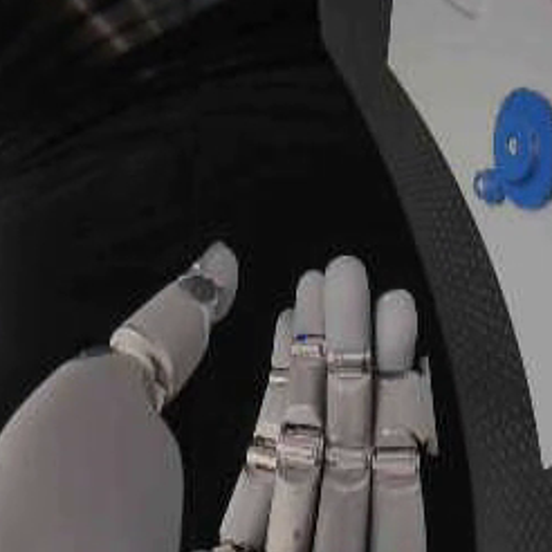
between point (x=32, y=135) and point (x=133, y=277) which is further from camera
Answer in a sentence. The farther one is point (x=32, y=135).
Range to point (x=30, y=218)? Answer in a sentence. The camera is 39.7 in from point (x=30, y=218).
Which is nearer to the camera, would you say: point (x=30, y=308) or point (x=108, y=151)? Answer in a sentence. Point (x=30, y=308) is closer to the camera.
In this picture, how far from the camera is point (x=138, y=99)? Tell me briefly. 46.6 in.
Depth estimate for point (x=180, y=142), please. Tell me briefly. Close to 40.0 in.
